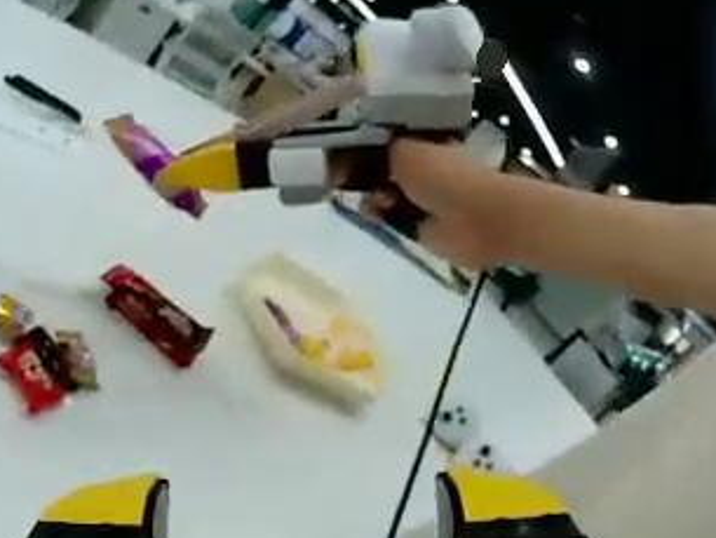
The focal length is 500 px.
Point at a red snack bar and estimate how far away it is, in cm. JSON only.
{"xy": [134, 297], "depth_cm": 36.8}
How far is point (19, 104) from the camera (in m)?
0.52
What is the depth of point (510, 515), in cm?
8.1
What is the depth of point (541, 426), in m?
0.92
